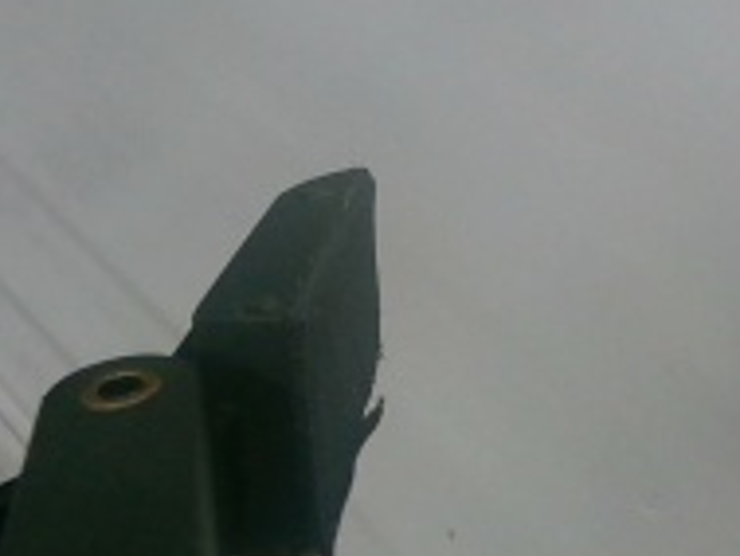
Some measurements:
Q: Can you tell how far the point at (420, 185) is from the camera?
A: 24.9cm
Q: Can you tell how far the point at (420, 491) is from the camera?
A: 20.1cm
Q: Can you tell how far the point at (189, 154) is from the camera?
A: 27.1cm
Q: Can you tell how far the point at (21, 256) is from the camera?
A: 26.1cm
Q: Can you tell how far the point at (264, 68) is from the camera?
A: 28.6cm
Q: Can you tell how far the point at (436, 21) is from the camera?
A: 28.6cm
